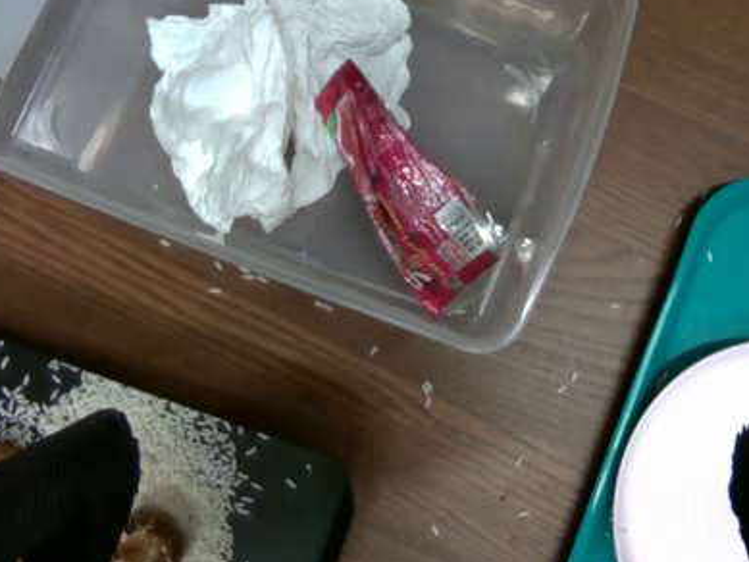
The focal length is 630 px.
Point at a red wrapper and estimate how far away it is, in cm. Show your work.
Location: (438, 233)
Edge pixels: (324, 87), (471, 282)
Size in pixels = √((471 − 324)² + (282 − 87)²) = 244 px
Real size ≈ 13.2 cm
Distance from the camera = focal length × real size ÷ size in pixels = 630 × 13.2 ÷ 244 = 34.1 cm
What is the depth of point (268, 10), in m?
0.352
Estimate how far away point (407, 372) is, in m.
0.352
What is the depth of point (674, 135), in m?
0.378
